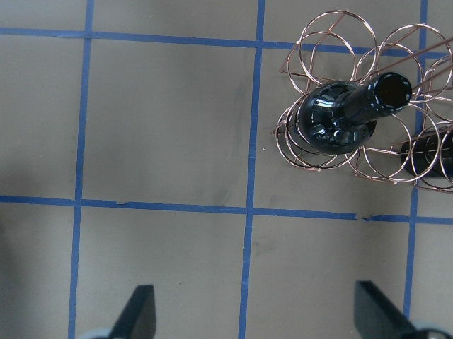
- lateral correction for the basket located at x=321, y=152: Right.
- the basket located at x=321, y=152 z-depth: 324 mm.
